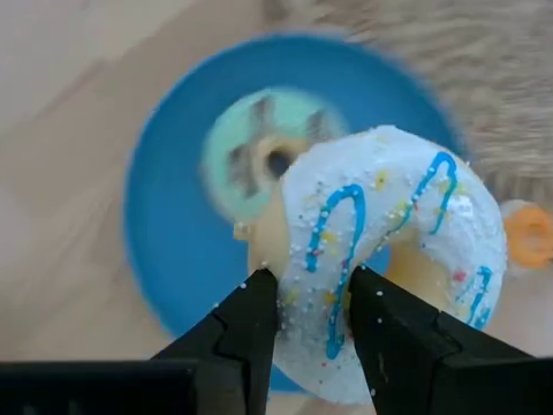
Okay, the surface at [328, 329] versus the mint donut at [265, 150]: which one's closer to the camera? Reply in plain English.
Of the surface at [328, 329] and the mint donut at [265, 150], the one in front from the camera's view is the surface at [328, 329].
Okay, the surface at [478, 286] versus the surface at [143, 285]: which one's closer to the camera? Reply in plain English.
Of the surface at [478, 286] and the surface at [143, 285], the one in front from the camera's view is the surface at [478, 286].
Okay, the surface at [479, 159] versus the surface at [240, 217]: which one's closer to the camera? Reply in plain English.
Of the surface at [479, 159] and the surface at [240, 217], the one in front from the camera's view is the surface at [240, 217].
